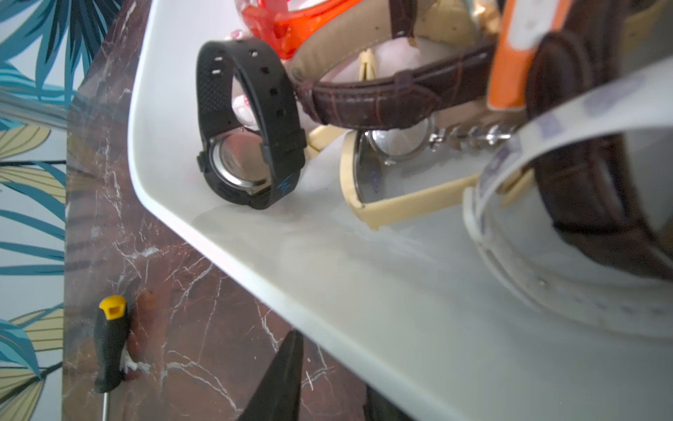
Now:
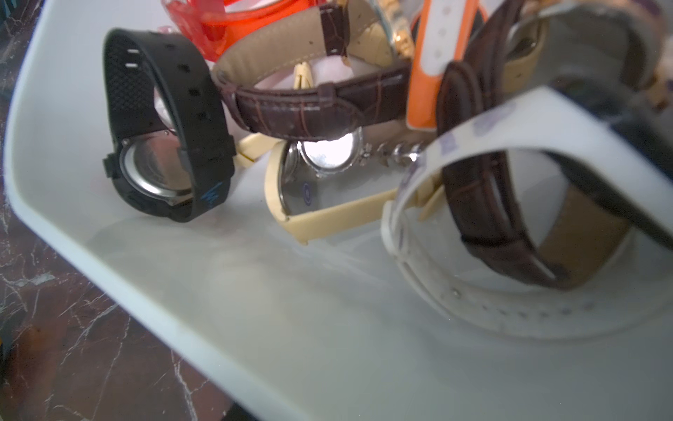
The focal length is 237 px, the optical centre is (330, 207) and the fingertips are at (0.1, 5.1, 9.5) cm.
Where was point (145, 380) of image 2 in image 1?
[238, 331]
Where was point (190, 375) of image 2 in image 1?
[275, 327]
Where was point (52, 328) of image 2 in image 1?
[160, 290]
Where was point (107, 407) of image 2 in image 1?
[209, 353]
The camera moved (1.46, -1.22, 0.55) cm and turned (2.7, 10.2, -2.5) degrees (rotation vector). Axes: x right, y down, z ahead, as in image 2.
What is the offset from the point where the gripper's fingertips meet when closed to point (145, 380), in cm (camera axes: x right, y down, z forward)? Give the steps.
In image 1: (238, 331)
Lens distortion: small
Corrected for the turn = (238, 331) rotated by (-2.7, -10.2, 2.5) degrees = (175, 353)
Disparity in x = 175 − 145 = 30 px
Pixels from centre = 175 − 330 = -155 px
Depth = (focal length × move right − pixels from centre × move ahead) / disparity = (237 × 1.46 − (-155) × 0.55) / 30 = (346.02 − (-85.25)) / 30 = 431.27 / 30 = 14.4 cm
Right of the camera ≈ -11.2 cm
Down from the camera ≈ 9.8 cm
Offset = (right, down, depth) − fingertips = (-11.2, 9.8, 14.4) − (0.1, 5.1, 9.5) = (-11.3, 4.7, 4.9) cm
Would the fingertips close on that exact spot? no
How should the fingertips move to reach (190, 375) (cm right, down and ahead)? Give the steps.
In image 1: (275, 327)
Lens distortion: small
Corrected for the turn = (275, 327) rotated by (-2.7, -10.2, 2.5) degrees = (220, 346)
Disparity in x = 220 − 190 = 30 px
Pixels from centre = 220 − 330 = -110 px
Depth = (focal length × move right − pixels from centre × move ahead) / disparity = (237 × 1.46 − (-110) × 0.55) / 30 = (346.02 − (-60.5)) / 30 = 406.52 / 30 = 13.6 cm
Right of the camera ≈ -8.1 cm
Down from the camera ≈ 9.1 cm
Offset = (right, down, depth) − fingertips = (-8.1, 9.1, 13.6) − (0.1, 5.1, 9.5) = (-8.2, 4.0, 4.1) cm
Would the fingertips close on that exact spot? no
